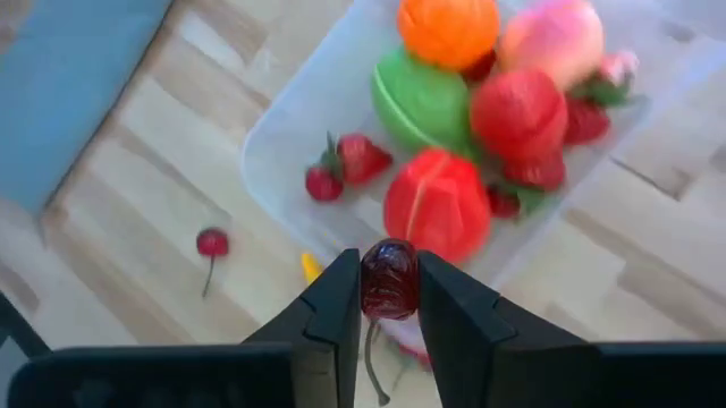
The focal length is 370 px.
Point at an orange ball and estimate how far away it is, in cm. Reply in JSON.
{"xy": [447, 27], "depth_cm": 18.4}
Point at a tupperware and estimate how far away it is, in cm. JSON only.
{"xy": [297, 113], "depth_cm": 27.1}
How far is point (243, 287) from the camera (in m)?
0.27
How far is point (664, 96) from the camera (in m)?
0.21
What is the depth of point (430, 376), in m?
0.23
